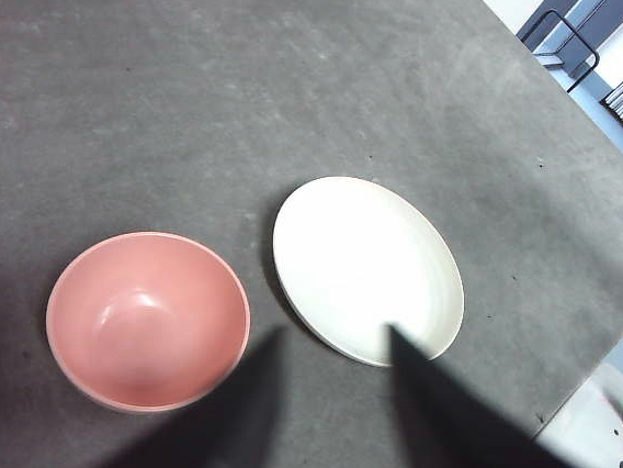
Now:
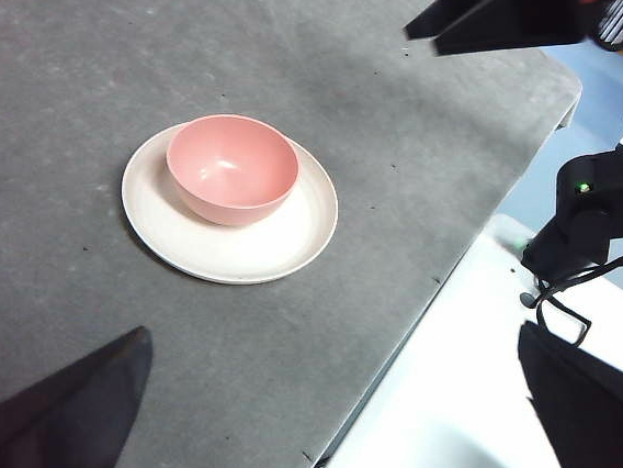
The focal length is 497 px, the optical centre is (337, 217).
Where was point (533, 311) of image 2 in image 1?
out of view
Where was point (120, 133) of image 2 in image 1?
[274, 166]
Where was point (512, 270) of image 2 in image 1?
[616, 432]
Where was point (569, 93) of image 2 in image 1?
out of view
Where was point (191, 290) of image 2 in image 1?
[308, 350]
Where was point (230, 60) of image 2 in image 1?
[382, 124]
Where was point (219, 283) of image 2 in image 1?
[335, 351]
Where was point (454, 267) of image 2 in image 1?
[559, 409]
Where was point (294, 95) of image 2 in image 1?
[433, 175]
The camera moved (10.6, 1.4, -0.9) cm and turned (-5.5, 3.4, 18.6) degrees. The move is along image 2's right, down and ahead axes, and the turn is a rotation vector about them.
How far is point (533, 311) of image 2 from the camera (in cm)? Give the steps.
In image 1: out of view, so can't triangulate
Estimated depth ≈ 51.8 cm
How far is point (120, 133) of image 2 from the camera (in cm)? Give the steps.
In image 1: (274, 166)
Lens distortion: small
Without the rotation = (274, 166) rotated by (5.5, -3.4, -18.6) degrees = (222, 145)
Parallax in x = 222 − 120 = 102 px
Pixels from centre = 222 − 337 = -115 px
Depth = (focal length × move right − pixels from centre × move ahead) ÷ parallax = (497 × 10.6 − (-115) × (-0.9)) ÷ 102 = (5268.2 − 103.5) ÷ 102 = 5164.7 ÷ 102 = 50.6 cm
